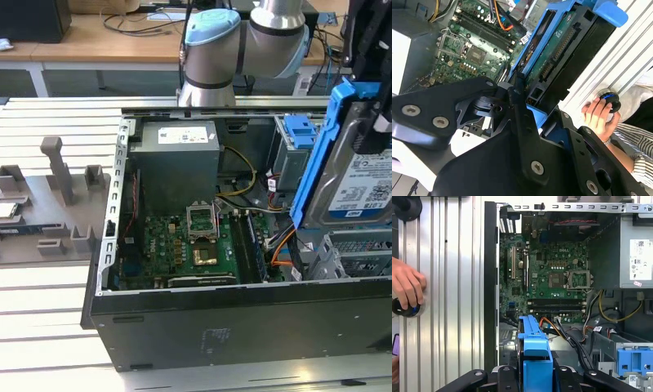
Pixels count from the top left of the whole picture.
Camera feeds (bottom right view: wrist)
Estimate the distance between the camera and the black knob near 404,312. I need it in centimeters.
42.5 cm

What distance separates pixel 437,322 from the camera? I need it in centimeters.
46.8 cm

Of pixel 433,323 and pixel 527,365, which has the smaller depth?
Pixel 527,365

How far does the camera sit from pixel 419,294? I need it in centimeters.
43.8 cm

